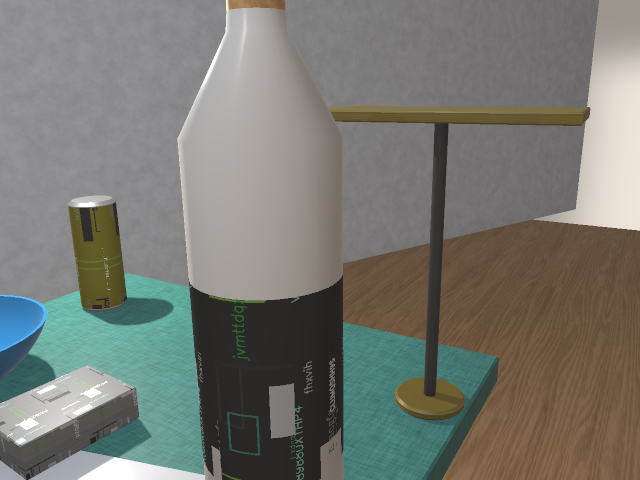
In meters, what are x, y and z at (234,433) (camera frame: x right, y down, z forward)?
(-0.047, 0.106, 0.303)

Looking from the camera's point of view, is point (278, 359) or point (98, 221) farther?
point (98, 221)

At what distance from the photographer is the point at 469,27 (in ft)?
11.883

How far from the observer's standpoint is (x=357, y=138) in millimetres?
3293

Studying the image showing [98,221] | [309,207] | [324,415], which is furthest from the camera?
[98,221]

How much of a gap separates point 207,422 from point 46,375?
28.4 centimetres

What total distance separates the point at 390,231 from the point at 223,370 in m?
3.355

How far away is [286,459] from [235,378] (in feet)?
0.182

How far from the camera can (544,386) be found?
201.0cm

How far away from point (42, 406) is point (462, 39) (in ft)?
12.060

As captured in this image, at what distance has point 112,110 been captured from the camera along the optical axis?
2.477 meters

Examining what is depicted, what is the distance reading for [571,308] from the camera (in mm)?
2700

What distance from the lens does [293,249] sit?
27.5 centimetres

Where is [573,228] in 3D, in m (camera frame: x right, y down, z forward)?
(1.909, -0.087, 4.179)

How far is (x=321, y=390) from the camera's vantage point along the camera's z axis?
306 mm

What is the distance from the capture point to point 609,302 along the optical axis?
276.7 centimetres

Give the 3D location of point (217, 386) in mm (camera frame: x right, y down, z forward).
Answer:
(-55, 79, 300)

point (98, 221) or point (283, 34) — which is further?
point (98, 221)

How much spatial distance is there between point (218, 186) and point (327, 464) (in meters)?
0.174

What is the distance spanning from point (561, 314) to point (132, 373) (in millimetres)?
2499

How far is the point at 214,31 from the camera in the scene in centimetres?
266.5

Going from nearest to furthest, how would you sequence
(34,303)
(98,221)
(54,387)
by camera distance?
(54,387), (34,303), (98,221)

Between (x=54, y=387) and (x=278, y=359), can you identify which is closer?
(x=278, y=359)
